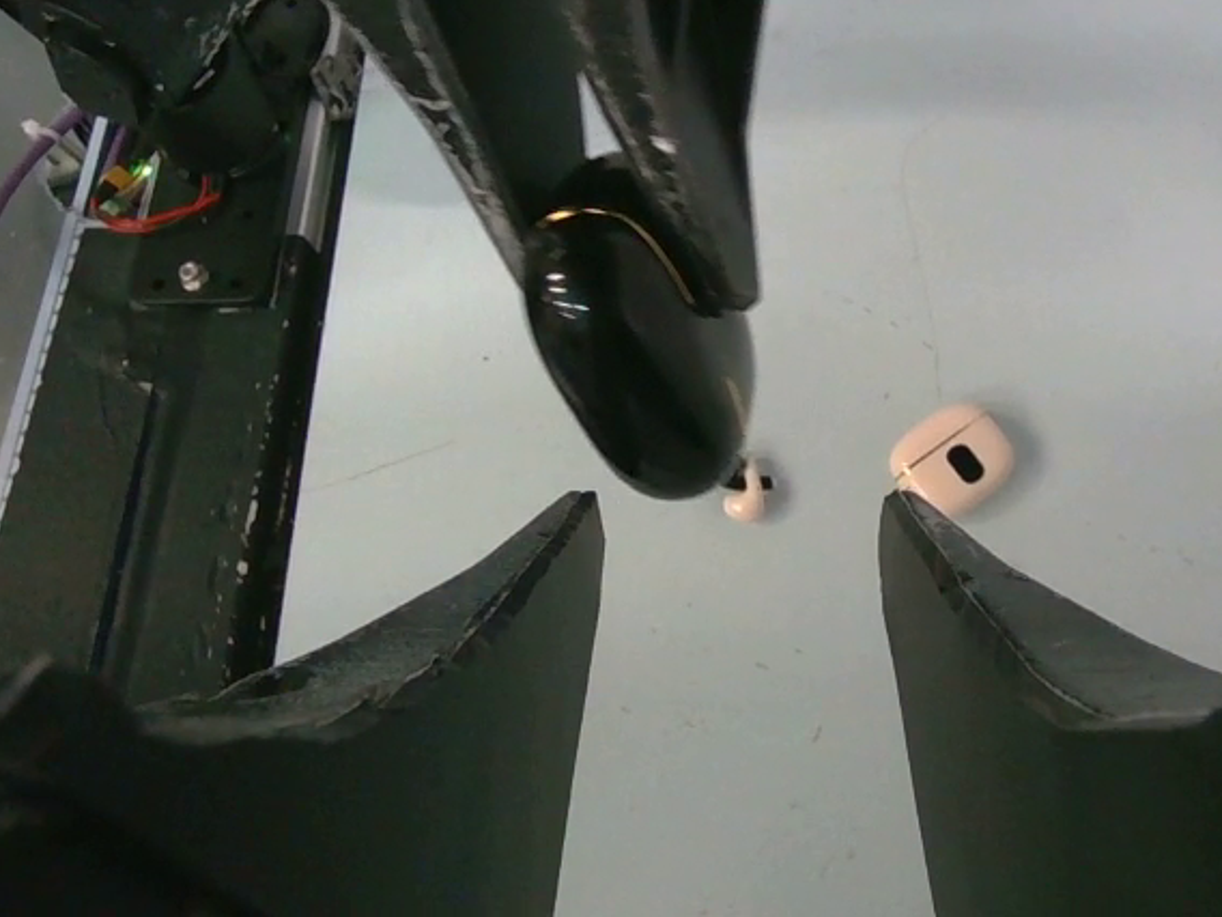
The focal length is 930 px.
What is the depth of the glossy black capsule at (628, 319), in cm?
14.1
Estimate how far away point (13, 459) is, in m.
0.444
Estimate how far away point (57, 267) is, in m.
0.480
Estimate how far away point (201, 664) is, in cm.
41.2
